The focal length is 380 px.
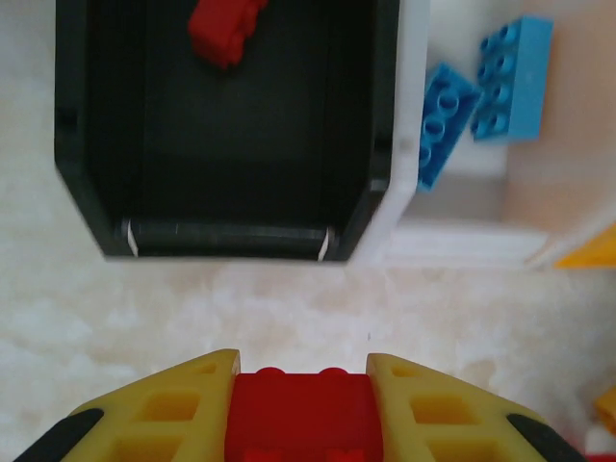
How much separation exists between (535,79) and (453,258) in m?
0.107

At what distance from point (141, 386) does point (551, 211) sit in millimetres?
219

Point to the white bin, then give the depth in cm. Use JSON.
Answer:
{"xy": [463, 232], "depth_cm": 19.4}

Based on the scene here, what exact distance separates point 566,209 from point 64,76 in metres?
0.233

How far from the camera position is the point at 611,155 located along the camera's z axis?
0.574 ft

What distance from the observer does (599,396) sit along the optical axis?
27.4 centimetres

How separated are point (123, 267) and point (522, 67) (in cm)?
24.3

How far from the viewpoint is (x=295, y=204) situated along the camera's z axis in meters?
0.220

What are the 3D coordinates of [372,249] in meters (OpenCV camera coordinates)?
(0.035, 0.008, 0.187)

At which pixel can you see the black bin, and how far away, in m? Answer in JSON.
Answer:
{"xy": [96, 192], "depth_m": 0.143}

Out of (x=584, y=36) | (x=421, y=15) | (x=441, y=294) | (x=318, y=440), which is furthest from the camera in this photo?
(x=441, y=294)

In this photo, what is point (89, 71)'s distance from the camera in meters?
0.130

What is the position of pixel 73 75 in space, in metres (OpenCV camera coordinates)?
(-0.077, -0.053, 0.126)

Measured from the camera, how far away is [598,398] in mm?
273

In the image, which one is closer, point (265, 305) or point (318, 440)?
point (318, 440)

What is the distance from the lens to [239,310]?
0.223 meters

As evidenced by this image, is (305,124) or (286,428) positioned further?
(305,124)

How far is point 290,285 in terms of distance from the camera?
22.7cm

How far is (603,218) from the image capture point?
179 millimetres
